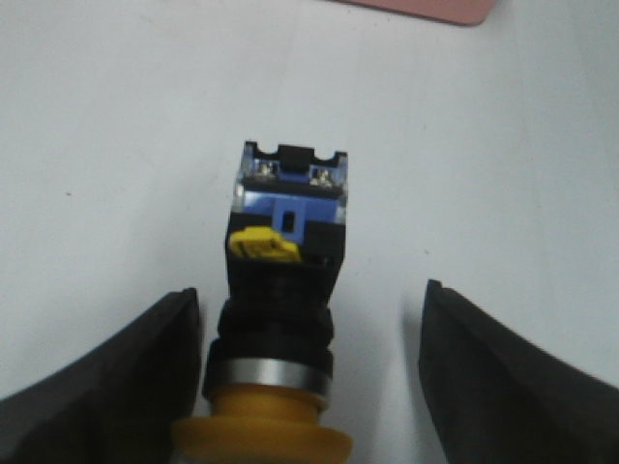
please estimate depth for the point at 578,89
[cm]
20.8
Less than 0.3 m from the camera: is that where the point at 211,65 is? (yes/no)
Yes
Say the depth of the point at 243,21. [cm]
21.8
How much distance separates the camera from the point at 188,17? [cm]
21.6
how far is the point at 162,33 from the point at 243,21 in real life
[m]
0.036
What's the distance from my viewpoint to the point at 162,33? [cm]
20.9
